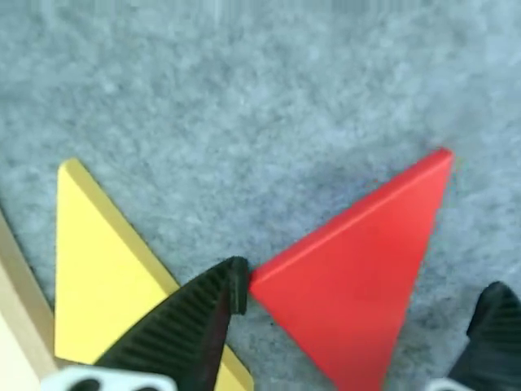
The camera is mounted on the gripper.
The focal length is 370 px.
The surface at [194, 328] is 1.2 inches above the work surface.
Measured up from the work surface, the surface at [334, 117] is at 0.0 inches.
